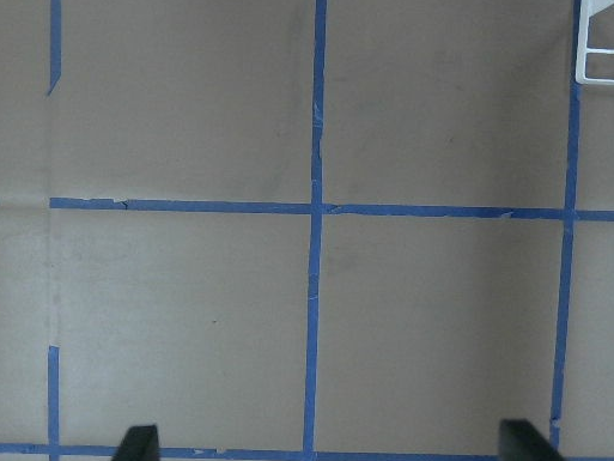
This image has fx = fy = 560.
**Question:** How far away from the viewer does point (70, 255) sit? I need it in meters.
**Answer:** 0.516 meters

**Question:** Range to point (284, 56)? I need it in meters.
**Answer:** 0.513 meters

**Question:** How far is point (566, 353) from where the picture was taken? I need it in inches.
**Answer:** 21.3 inches

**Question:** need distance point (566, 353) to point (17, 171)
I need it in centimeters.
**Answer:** 54.8 centimeters

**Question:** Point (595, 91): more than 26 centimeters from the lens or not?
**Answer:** yes

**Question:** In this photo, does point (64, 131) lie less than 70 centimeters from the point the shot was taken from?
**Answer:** yes

